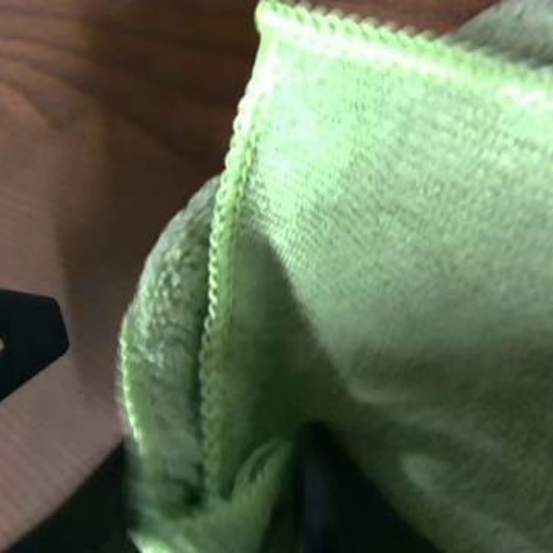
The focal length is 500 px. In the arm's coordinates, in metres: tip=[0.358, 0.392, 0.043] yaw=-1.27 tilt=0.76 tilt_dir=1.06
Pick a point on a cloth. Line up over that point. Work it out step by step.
Cloth: at (432, 281)
Where the gripper would land: (241, 451)
Gap right in the picture ≈ 0.033 m
Gap up in the picture ≈ 0.034 m
Picture right, in the arm's axes = (cos(yaw), sin(yaw)) = (cos(-1.27), sin(-1.27)) = (0.296, -0.955)
Picture up, in the arm's axes = (-sin(yaw), cos(yaw)) = (0.955, 0.296)
Move = gap right × picture right + gap up × picture up = 0.033 × (0.296, -0.955) + 0.034 × (0.955, 0.296) = (0.042, -0.021) m
Target = tip + move = (0.358, 0.392) + (0.042, -0.021) = (0.400, 0.371) m
Length of the move = √(0.042² + (-0.021)²) = 0.047 m
Lined up already (within 0.02 m)? 0.047 ≥ 0.02, so no
